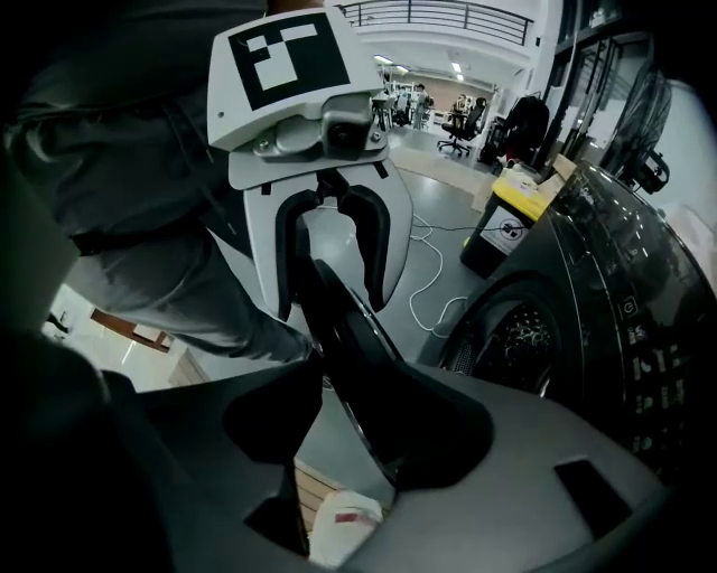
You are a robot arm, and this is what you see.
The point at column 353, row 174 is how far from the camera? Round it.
0.10 m

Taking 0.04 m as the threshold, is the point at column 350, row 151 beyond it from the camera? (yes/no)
yes

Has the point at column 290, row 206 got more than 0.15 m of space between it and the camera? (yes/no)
no

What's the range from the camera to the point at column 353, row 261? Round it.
1.16 m

